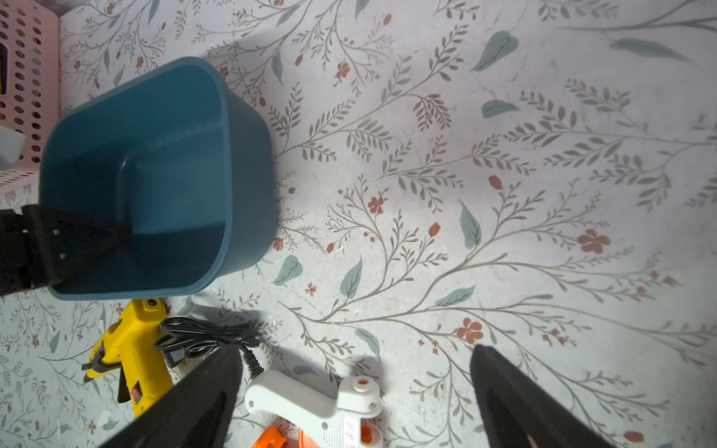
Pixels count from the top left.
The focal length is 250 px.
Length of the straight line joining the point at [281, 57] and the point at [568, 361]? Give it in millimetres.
319 mm
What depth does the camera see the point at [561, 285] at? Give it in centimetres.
16 cm
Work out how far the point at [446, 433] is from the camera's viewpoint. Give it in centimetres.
18 cm
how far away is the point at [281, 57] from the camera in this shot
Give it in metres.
0.24 m
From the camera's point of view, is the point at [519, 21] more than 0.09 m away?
yes
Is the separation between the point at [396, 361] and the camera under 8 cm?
no
